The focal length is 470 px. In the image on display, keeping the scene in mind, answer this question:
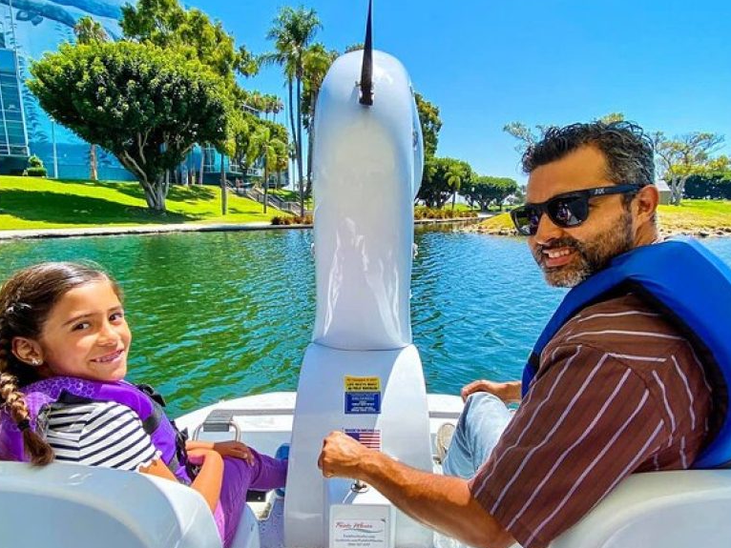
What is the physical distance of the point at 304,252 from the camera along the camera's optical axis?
15251mm

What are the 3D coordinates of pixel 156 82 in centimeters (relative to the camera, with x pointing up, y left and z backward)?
(912, 991, -2225)

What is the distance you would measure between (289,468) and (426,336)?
5587 millimetres

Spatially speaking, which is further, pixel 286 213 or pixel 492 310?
pixel 286 213

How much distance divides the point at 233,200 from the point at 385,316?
36.7 m

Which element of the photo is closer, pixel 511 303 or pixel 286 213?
pixel 511 303

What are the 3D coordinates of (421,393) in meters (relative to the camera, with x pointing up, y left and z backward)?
(-0.44, -0.20, -1.70)

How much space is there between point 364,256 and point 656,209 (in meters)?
0.89

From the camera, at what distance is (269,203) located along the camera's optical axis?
38800 millimetres

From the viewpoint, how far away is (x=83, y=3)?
236 ft

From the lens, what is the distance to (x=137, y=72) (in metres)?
22.2

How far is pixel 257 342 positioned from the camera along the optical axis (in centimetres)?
645

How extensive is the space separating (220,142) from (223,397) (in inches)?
901

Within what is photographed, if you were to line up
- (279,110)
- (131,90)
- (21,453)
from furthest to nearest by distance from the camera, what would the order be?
(279,110) > (131,90) > (21,453)

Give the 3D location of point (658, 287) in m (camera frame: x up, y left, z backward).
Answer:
(-0.02, -0.53, -0.84)

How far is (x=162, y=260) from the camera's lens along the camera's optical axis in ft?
42.0

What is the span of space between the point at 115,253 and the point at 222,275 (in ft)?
17.2

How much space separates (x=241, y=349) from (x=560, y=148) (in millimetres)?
5614

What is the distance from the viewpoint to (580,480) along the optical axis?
771 millimetres

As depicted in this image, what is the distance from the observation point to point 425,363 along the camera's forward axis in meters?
5.95

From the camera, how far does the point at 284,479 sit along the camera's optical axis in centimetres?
182

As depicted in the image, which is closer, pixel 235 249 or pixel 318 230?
pixel 318 230

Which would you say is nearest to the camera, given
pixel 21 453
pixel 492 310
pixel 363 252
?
pixel 21 453
